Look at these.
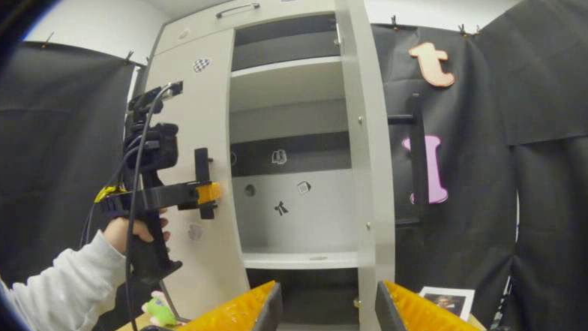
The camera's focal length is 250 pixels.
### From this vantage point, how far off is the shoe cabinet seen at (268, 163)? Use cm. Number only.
71.1

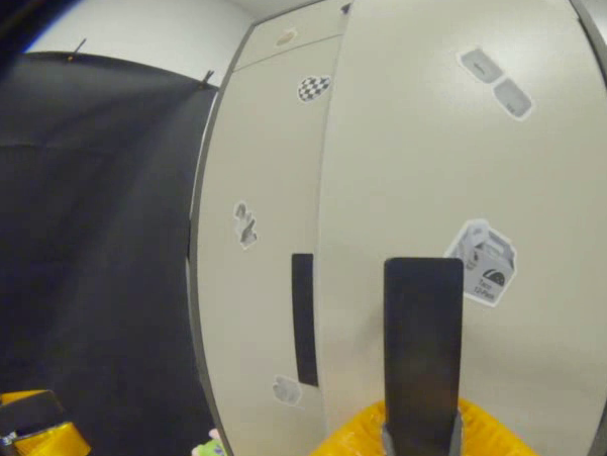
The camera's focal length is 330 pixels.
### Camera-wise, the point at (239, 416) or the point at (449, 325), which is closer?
point at (449, 325)

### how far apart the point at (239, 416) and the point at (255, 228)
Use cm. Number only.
29.2

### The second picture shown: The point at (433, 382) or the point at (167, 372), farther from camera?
point at (167, 372)

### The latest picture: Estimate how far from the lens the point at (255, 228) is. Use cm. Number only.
38.1

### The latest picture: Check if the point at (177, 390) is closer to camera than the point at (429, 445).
No.

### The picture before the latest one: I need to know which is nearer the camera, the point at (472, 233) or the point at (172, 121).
point at (172, 121)

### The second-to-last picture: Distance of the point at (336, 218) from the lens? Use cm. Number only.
66.6

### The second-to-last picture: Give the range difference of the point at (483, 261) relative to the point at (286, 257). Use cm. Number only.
23.8

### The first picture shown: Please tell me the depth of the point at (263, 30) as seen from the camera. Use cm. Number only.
50.0

